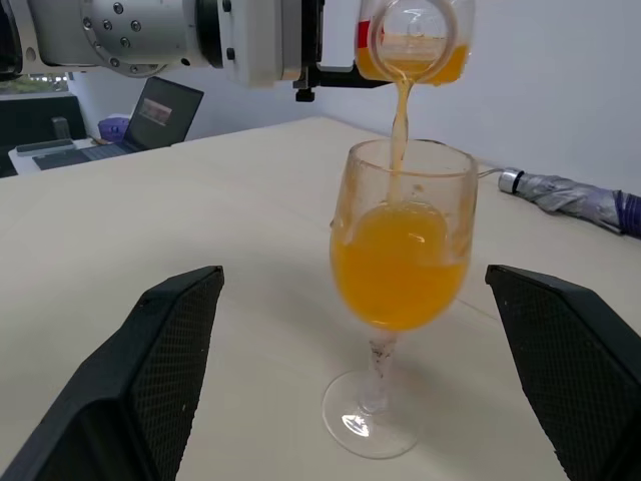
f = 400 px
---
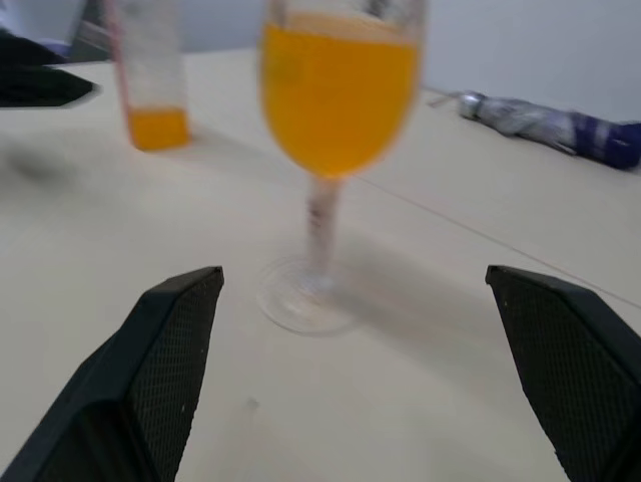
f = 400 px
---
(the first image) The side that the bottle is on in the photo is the right.
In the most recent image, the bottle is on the left.
